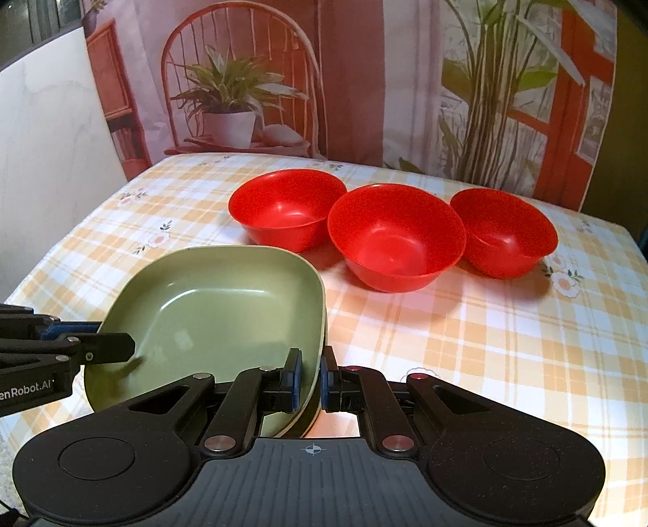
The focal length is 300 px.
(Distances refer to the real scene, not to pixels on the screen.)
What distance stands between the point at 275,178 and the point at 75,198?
0.937m

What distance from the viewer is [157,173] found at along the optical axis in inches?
20.10

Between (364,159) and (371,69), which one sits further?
(364,159)

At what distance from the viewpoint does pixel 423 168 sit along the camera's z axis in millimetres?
495

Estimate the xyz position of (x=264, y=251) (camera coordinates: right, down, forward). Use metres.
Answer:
(-0.029, -0.021, 0.195)

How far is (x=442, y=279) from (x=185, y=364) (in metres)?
0.226

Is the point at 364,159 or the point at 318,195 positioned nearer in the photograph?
the point at 318,195

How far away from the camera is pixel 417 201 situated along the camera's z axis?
271 mm

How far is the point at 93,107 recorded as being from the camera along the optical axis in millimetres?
679

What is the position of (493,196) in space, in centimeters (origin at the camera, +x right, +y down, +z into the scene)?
(20.5, -9.7, 28.2)

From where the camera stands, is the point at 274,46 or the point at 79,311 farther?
the point at 274,46

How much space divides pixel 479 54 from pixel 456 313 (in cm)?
39.8

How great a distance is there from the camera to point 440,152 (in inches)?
18.05

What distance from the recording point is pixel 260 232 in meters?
0.272

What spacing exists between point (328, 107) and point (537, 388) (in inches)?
20.76

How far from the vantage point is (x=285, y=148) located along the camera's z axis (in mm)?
587

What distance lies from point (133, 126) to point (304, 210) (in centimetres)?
71.6

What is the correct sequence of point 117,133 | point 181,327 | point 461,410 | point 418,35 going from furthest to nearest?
1. point 117,133
2. point 418,35
3. point 181,327
4. point 461,410

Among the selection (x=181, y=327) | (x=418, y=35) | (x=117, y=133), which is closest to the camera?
(x=181, y=327)

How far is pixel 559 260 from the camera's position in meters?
0.267

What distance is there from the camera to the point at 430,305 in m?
0.244

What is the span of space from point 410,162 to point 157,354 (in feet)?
1.657

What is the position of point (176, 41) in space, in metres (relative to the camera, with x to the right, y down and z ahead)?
(-0.292, -0.533, 0.459)
